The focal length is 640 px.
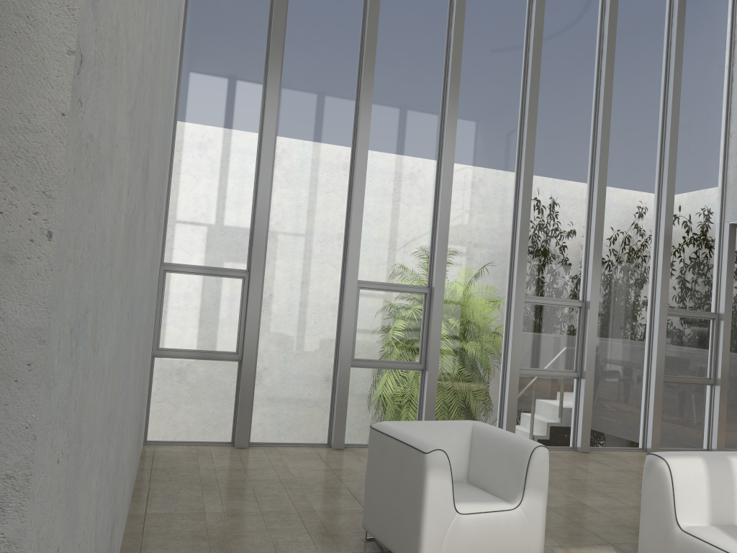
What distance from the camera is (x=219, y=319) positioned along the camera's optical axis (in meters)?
5.90

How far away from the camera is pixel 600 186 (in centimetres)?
698

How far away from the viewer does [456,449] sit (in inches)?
153

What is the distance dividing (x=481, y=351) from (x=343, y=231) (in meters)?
1.91

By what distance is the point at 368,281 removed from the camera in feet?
20.7

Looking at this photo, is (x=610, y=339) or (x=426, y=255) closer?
(x=426, y=255)

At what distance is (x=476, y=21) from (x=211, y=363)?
4416 millimetres

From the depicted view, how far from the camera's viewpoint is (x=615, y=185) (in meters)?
7.18

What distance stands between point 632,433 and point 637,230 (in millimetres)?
2300

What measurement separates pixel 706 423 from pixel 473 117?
14.8 ft

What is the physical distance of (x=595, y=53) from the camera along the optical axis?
281 inches

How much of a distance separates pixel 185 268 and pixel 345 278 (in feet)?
4.90

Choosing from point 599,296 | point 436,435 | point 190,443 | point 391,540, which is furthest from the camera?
point 599,296

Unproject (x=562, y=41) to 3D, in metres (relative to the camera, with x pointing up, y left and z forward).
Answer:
(2.58, -2.13, 7.01)

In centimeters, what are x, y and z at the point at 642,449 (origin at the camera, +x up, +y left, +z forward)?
(-196, -309, 721)

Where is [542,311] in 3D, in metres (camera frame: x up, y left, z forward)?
(-0.38, -1.87, 6.88)

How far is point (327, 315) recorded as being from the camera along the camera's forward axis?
20.3ft

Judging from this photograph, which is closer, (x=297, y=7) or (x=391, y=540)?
(x=391, y=540)

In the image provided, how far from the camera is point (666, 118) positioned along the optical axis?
7.34 metres

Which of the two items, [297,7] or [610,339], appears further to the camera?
[610,339]

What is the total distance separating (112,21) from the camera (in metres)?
1.23

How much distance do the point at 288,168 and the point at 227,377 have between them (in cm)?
206

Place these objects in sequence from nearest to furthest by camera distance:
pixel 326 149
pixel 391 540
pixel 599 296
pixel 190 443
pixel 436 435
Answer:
1. pixel 391 540
2. pixel 436 435
3. pixel 190 443
4. pixel 326 149
5. pixel 599 296
